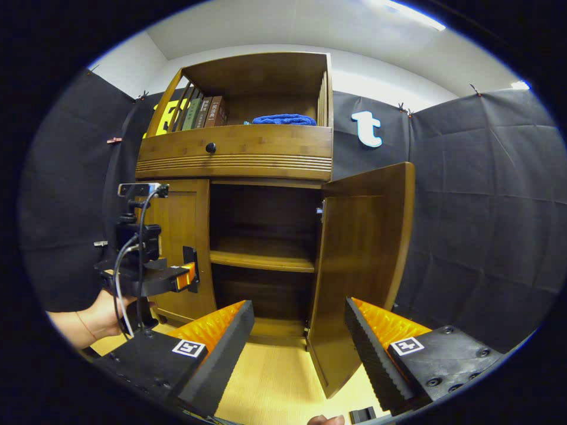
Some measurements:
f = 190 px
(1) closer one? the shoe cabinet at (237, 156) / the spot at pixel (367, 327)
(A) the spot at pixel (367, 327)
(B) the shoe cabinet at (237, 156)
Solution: (A)
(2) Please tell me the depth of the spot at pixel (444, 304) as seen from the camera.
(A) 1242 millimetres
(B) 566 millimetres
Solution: (B)
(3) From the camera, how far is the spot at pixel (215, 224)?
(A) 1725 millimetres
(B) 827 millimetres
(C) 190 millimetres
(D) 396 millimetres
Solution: (B)
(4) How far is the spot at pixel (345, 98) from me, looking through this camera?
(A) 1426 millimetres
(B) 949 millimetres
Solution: (B)
